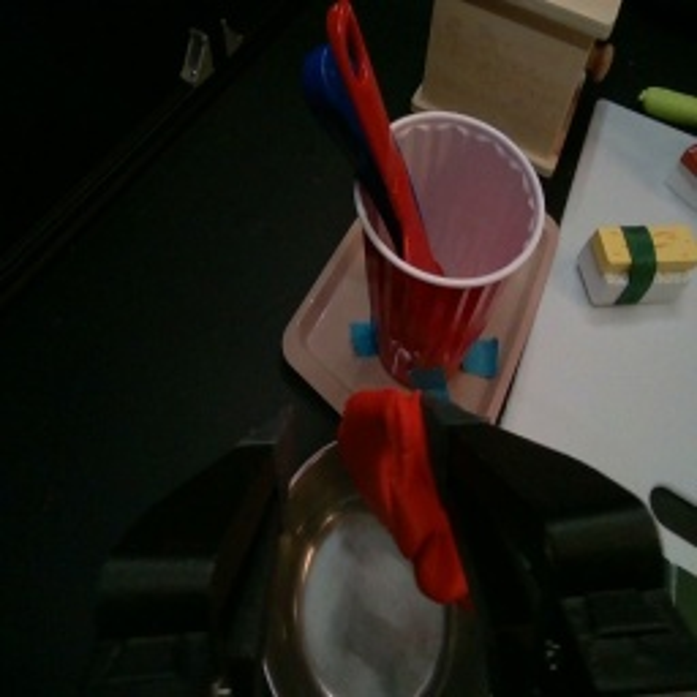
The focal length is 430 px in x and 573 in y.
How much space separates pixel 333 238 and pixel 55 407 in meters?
0.24

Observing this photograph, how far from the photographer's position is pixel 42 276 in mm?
357

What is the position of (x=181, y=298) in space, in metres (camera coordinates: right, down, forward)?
(-0.138, -0.033, 0.348)

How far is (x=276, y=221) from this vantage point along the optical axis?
381mm

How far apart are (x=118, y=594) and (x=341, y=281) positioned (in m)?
0.29

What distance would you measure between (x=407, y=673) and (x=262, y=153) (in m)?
0.35

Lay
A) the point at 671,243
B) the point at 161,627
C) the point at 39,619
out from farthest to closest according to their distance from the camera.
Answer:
the point at 671,243 → the point at 39,619 → the point at 161,627

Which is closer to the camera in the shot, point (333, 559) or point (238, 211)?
point (333, 559)

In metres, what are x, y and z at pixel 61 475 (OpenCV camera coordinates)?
(-0.198, 0.064, 0.290)

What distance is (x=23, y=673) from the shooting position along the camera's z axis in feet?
0.80

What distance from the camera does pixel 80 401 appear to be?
311mm

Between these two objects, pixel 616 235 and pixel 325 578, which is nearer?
pixel 325 578

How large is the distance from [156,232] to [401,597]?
0.991ft

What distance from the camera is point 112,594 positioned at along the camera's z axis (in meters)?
0.07

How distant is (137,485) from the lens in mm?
288

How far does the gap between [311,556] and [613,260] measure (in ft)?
0.90

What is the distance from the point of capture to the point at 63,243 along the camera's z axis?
0.37 metres

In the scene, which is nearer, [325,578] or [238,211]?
[325,578]

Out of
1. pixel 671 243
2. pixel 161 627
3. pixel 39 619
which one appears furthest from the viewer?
pixel 671 243

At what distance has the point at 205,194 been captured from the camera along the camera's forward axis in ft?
1.29

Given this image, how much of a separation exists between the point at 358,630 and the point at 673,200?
1.267ft

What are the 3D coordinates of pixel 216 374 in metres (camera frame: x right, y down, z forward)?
(-0.100, 0.013, 0.321)

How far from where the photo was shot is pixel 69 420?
30.5 centimetres
